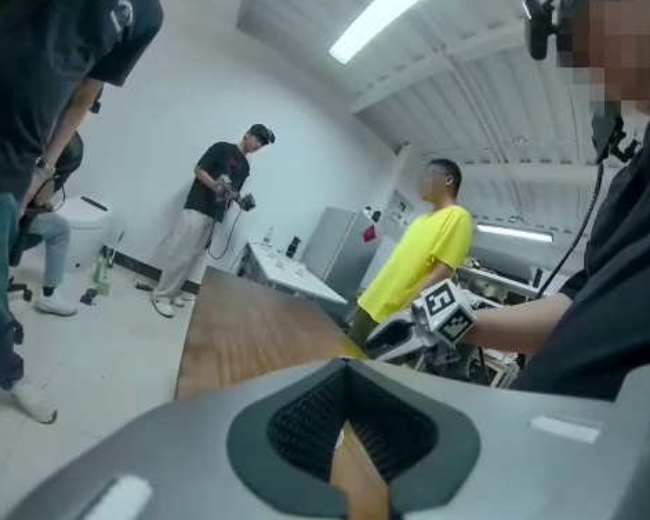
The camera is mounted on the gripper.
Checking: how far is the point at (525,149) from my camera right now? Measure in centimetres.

about 142.5 cm

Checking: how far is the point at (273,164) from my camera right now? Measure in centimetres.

about 200.8 cm

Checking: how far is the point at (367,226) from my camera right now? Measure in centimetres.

about 203.0 cm

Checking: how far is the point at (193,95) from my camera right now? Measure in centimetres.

about 149.2 cm

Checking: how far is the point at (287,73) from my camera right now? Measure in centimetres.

about 178.0 cm

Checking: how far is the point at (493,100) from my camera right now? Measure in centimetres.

about 120.1 cm

